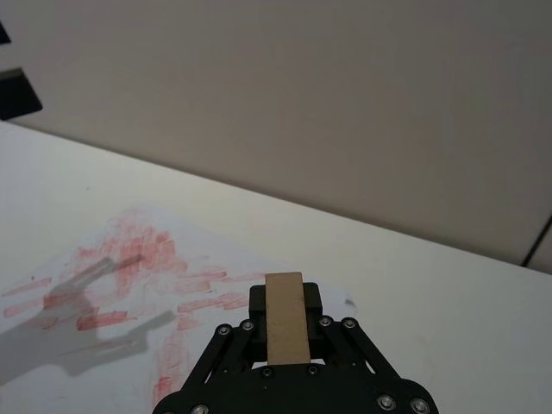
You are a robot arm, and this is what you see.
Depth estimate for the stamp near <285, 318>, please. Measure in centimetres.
14.5 centimetres.

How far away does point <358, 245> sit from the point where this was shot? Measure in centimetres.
That's 36.5 centimetres.

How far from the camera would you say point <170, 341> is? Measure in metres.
About 0.275 metres from the camera.

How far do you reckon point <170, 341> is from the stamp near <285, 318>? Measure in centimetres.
Roughly 16.9 centimetres in a straight line.

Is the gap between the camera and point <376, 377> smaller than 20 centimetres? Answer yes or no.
Yes.

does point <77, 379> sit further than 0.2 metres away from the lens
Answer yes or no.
Yes.

